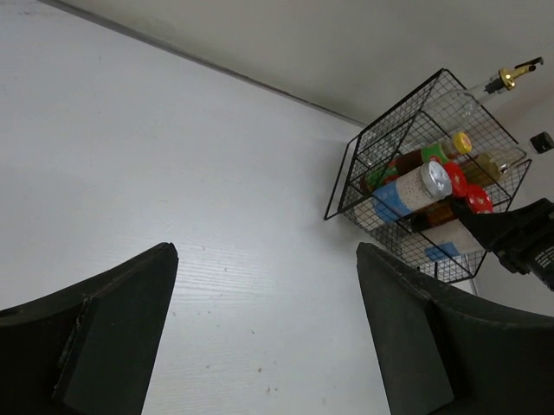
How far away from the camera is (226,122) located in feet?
1.813

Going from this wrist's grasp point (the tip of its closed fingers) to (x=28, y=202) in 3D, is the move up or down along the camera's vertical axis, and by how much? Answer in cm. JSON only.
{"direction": "up", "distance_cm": 2.7}

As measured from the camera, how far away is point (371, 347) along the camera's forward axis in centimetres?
53.7

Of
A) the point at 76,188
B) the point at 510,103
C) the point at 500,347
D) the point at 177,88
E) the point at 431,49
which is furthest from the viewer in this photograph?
the point at 510,103

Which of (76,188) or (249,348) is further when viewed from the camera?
(249,348)

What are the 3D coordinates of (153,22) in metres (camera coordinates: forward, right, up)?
(0.528, -0.197, 0.299)

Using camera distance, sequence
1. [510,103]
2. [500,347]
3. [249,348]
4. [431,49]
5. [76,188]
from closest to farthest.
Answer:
1. [500,347]
2. [76,188]
3. [249,348]
4. [431,49]
5. [510,103]

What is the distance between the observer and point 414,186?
0.501 metres

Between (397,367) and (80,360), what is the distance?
0.084 meters

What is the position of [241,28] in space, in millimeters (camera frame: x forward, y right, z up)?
(555, -61, 305)

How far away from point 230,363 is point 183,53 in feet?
1.599

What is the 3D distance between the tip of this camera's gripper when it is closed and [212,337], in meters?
0.299

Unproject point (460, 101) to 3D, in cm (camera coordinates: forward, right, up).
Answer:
(52.5, 28.4, 17.4)

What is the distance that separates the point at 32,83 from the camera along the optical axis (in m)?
0.404

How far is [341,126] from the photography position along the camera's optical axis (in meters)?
0.730

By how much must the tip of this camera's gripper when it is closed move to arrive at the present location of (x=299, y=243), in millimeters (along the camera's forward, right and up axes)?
(389, 39, -33)

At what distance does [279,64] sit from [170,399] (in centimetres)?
56.3

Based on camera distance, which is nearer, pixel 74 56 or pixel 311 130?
pixel 74 56

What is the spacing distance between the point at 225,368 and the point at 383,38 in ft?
1.958

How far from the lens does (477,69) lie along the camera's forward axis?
70.1cm

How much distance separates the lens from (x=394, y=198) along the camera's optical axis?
1.729 feet

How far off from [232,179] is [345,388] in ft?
1.137

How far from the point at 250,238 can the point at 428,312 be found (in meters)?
0.420

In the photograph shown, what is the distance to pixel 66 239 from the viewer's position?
0.360 m

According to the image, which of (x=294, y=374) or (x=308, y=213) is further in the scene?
(x=308, y=213)

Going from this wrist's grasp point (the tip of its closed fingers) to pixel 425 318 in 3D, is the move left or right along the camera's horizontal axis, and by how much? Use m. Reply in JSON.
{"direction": "right", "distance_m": 0.040}

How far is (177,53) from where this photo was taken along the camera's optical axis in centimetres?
55.5
